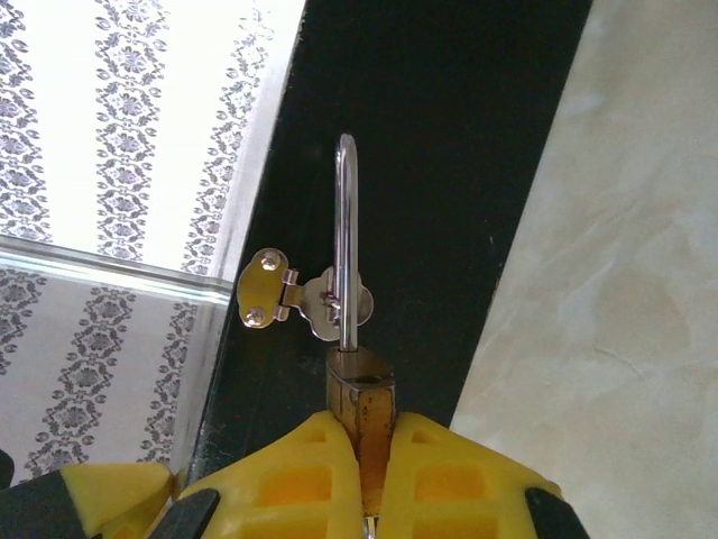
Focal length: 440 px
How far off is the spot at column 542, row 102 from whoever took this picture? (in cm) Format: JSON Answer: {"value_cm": 13.8}
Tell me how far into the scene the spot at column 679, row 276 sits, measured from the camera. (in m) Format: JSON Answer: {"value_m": 0.096}
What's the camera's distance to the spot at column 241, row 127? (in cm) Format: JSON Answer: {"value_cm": 55.5}
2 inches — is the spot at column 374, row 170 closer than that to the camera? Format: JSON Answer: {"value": false}
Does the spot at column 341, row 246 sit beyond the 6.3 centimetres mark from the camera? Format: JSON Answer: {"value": true}
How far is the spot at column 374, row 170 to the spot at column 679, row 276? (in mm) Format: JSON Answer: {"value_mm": 81}
